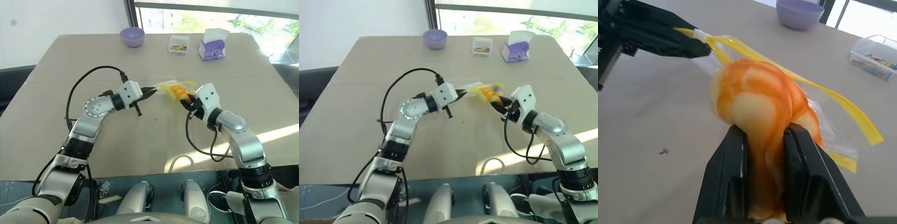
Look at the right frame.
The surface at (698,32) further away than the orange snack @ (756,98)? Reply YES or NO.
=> YES
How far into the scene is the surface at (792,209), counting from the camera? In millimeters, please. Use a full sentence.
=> The surface at (792,209) lies at roughly 65mm from the camera.
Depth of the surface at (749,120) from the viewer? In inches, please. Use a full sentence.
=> The distance between the lens and the surface at (749,120) is 2.8in.
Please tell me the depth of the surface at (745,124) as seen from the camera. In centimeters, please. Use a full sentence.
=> The estimated depth of the surface at (745,124) from the camera is 7.2cm.
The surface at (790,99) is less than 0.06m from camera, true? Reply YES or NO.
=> NO
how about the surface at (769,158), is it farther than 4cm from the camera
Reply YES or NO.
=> YES
